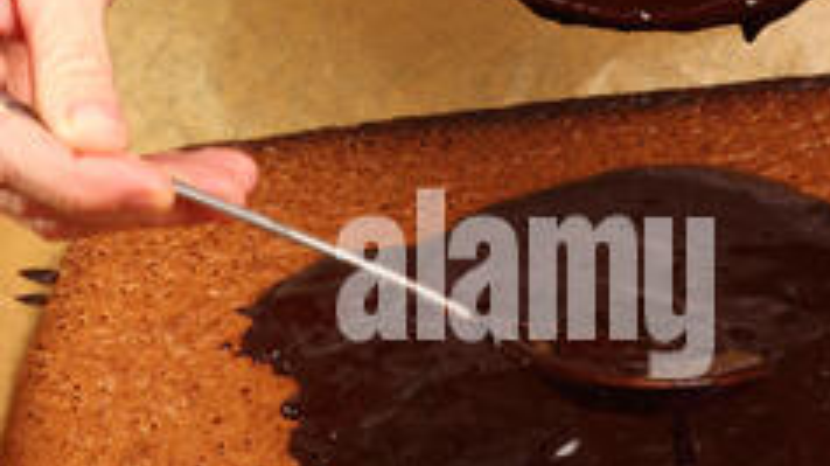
**Question:** State how much farther from the camera the surface at (386, 120) is than the spoon handle at (316, 247).
**Answer:** 16.2 cm

**Question:** State how much farther from the camera the surface at (691, 225) is than the surface at (1, 12).
**Answer:** 11.8 cm

**Question:** From this vantage point, how far off is the metal spoon?
**Answer:** 71.1 cm

**Question:** What depth does the camera see the surface at (292, 148) at?
**Answer:** 83.0 cm

